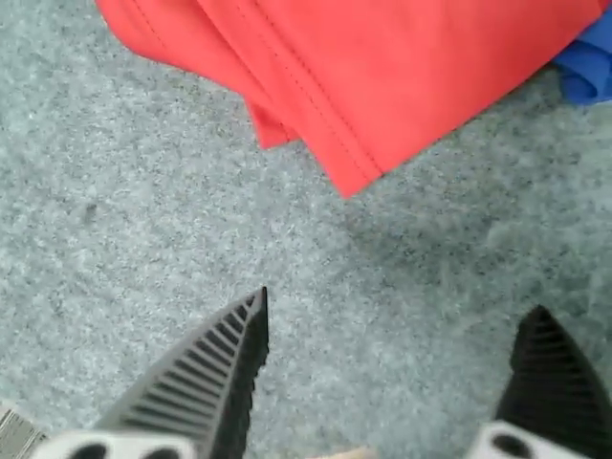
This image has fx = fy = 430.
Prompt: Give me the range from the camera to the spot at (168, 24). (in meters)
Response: Estimated at 0.137 m.

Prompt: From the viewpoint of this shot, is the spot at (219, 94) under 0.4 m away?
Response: Yes

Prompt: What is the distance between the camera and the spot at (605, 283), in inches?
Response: I'd estimate 6.9 in.

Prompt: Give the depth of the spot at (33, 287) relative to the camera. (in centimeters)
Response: Roughly 17.9 cm from the viewpoint.

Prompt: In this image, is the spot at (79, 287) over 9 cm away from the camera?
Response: Yes

